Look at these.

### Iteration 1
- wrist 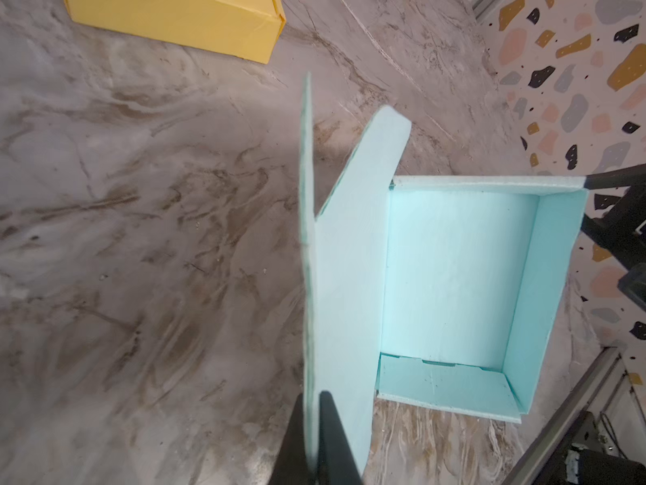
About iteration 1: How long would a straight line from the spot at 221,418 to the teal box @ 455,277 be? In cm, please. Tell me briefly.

Just about 19 cm.


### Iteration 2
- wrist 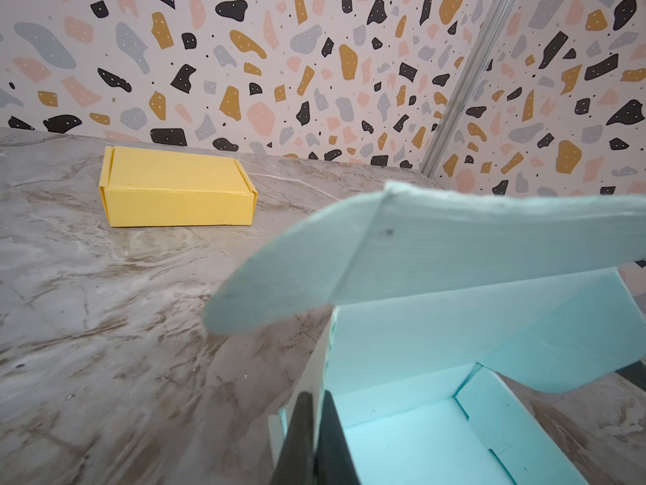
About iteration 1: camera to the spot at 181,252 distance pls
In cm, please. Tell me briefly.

19 cm, roughly.

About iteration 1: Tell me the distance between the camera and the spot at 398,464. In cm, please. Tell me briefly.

Approximately 23 cm.

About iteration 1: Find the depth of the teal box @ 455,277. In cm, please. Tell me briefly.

I'd estimate 22 cm.

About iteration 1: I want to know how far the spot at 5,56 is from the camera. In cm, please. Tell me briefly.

Estimated at 17 cm.

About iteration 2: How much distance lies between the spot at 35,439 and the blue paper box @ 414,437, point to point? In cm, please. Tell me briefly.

My estimate is 22 cm.

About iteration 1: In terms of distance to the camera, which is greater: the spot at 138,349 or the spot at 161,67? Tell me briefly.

My answer is the spot at 161,67.

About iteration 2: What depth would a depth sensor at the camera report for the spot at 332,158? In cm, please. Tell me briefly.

It's 68 cm away.

